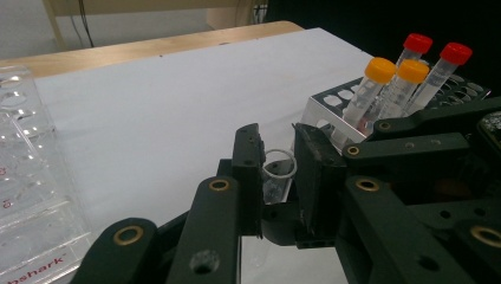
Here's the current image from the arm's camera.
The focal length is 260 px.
Width-wise, the orange cap located at (x=382, y=68) comes in at 2.0 centimetres.
The orange cap located at (x=382, y=68) and the test tube located at (x=456, y=52) are 8.9 centimetres apart.
